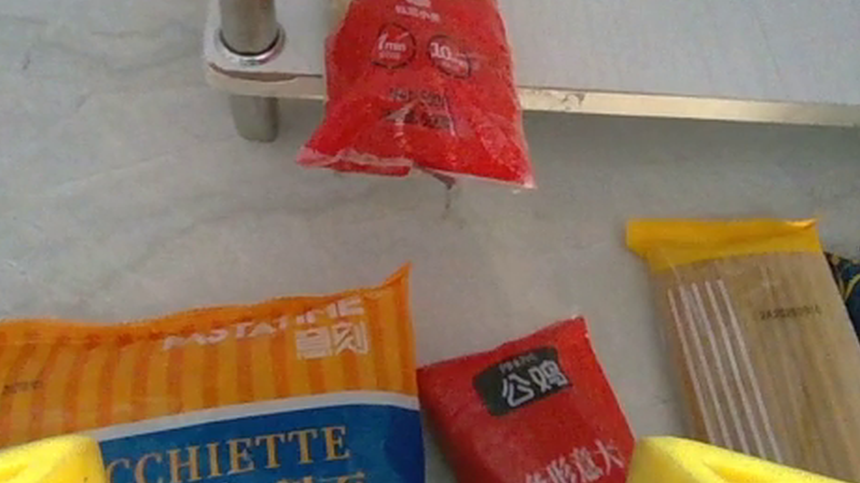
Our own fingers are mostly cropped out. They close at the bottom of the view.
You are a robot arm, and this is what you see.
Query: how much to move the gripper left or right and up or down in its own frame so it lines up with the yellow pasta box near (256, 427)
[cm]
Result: It's 4 centimeters left and 11 centimeters down in the gripper's frame.
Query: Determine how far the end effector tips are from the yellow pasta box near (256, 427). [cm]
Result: About 17 centimeters straight-line.
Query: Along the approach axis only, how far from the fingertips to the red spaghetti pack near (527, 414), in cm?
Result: It's 15 centimeters.
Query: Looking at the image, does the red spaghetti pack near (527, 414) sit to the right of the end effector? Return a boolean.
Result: True
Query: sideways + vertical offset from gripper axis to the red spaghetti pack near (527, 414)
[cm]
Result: Shift 6 centimeters right and 13 centimeters down.
